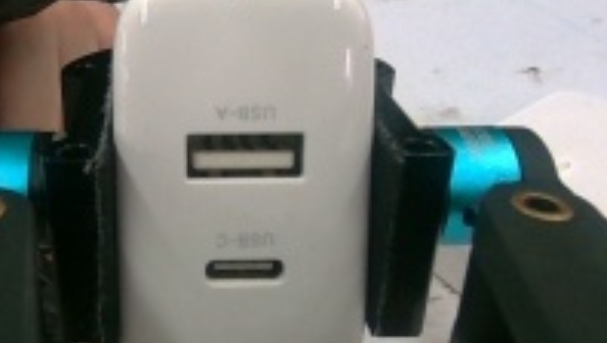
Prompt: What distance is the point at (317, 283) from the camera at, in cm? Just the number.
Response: 9.2

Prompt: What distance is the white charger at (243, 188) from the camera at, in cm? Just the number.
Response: 8.6

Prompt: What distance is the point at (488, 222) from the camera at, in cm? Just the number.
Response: 8.0

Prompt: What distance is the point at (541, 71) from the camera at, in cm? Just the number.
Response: 34.5

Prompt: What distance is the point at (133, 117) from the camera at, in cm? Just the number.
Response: 8.3

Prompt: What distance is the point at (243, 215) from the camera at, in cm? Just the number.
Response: 8.6

